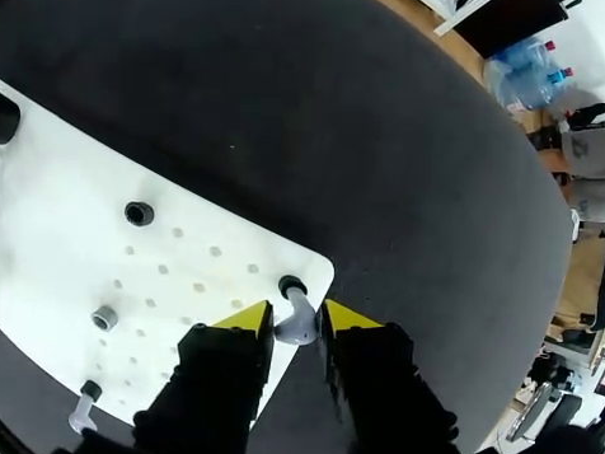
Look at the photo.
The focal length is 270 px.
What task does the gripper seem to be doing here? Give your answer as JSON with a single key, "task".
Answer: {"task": "picking up or placing a small curved grey piece at a white board with holes"}
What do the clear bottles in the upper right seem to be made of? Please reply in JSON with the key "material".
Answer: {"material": "plastic"}
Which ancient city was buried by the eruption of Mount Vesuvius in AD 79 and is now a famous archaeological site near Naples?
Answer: Pompeii was buried by that eruption.
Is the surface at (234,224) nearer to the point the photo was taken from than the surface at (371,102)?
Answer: Yes.
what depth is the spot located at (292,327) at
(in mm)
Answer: 96
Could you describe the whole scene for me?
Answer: A gripper with black and yellow fingers is over a dark, rounded tabletop, at a curved grey piece with a black end near the corner of a white board. The board has rows of small holes and a few other small black and grey parts on it. Beyond the table's edge there are clear bottles with red caps and some cluttered items in the background.
